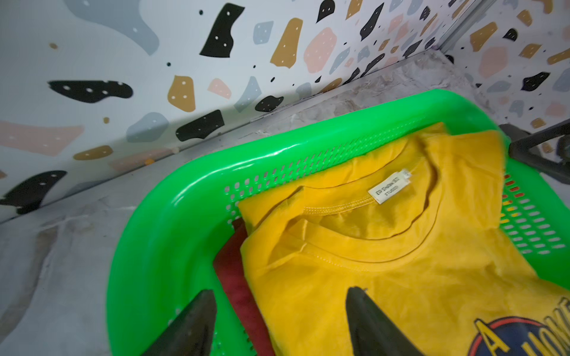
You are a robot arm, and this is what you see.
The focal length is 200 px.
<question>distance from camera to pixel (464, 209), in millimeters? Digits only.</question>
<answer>205</answer>
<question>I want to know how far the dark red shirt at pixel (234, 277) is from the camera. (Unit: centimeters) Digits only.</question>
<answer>15.0</answer>
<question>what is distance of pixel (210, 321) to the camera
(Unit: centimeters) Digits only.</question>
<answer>8.6</answer>
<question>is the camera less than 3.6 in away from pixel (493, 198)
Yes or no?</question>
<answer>no</answer>
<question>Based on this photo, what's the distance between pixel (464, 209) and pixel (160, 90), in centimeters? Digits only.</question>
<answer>30.8</answer>
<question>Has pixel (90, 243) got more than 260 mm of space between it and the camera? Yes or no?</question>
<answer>no</answer>
